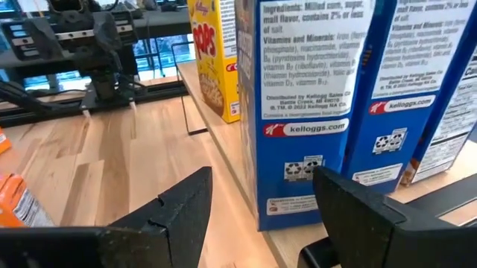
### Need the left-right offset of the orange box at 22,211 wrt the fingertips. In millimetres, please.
The left/right displacement of the orange box at 22,211 relative to the tool tip is 217 millimetres to the left.

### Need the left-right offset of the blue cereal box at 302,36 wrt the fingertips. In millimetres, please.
The left/right displacement of the blue cereal box at 302,36 relative to the tool tip is 9 millimetres to the right.

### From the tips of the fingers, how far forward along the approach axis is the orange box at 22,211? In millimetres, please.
Measured along the approach axis, the fingertips are short of the orange box at 22,211 by 88 millimetres.

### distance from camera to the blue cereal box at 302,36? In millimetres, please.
The picture puts the blue cereal box at 302,36 at a depth of 79 millimetres.

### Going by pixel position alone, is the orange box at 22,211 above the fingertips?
No.

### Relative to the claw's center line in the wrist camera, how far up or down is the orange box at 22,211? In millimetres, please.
To bring the jaws onto the orange box at 22,211 vertically in the wrist view, the gripper should travel 91 millimetres down.

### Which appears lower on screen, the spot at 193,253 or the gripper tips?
The spot at 193,253 is lower in the 2D image.

